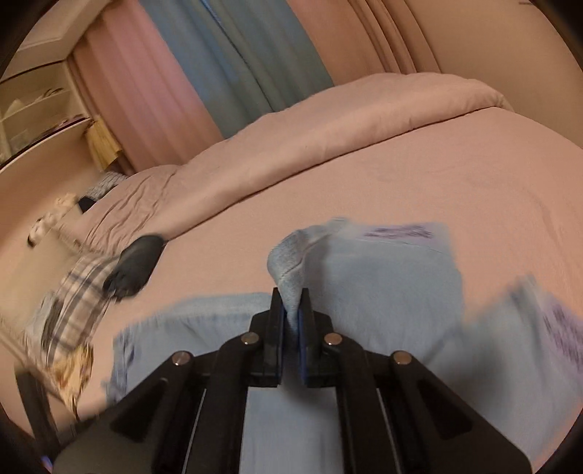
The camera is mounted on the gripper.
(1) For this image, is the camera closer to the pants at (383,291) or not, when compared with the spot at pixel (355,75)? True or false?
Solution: true
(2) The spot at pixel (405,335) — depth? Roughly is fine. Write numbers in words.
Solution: fourteen centimetres
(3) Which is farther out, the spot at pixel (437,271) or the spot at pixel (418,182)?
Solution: the spot at pixel (418,182)
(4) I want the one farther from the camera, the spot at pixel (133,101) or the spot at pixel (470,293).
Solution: the spot at pixel (133,101)
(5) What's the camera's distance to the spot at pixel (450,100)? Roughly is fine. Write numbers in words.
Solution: forty centimetres
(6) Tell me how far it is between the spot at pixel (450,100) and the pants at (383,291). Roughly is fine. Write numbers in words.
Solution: fifty-nine centimetres
